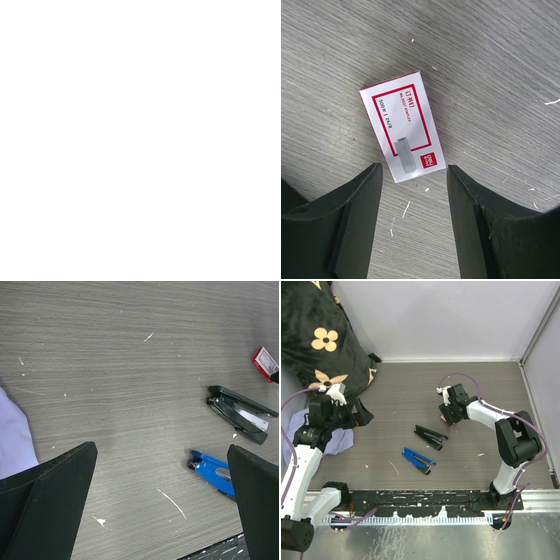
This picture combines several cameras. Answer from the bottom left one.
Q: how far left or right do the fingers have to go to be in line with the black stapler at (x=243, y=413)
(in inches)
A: 5.8 inches right, approximately.
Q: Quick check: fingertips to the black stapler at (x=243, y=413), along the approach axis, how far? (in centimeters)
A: Roughly 19.6 centimeters ahead of the tips.
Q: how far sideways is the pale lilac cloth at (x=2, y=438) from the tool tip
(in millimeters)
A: From here, 191 millimeters left.
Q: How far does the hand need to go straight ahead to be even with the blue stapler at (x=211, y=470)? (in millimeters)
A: Looks like 99 millimeters.
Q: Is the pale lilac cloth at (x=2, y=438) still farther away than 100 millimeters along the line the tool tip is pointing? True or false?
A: False
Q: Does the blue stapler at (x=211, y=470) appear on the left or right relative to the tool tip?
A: Easy: right.
